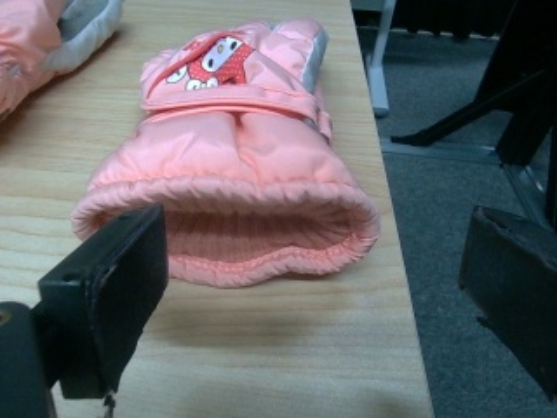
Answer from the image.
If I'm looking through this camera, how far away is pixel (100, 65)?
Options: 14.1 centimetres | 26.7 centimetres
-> 26.7 centimetres
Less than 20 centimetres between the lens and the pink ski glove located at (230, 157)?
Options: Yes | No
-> Yes
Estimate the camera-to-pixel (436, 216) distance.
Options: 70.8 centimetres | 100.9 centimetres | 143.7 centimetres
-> 100.9 centimetres
